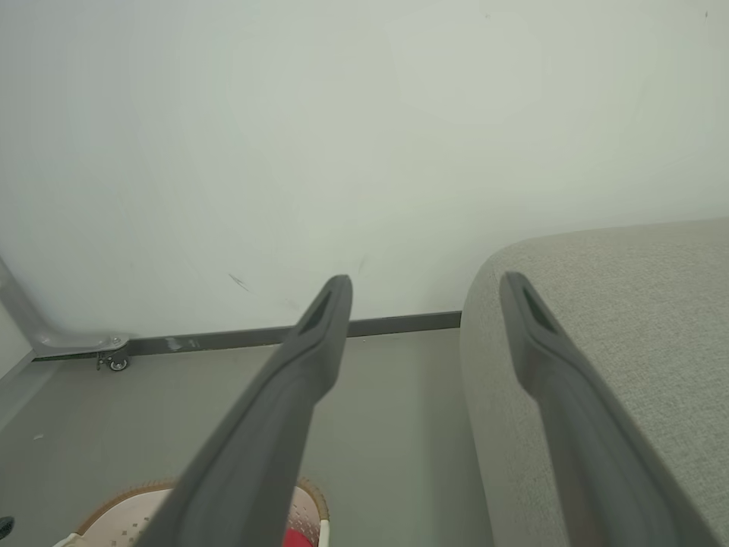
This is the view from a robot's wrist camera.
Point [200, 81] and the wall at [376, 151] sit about 0.302 meters from each other.
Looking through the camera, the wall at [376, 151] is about 0.683 meters away.
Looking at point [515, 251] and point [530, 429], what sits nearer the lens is point [530, 429].
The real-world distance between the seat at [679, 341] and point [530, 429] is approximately 0.135 meters.
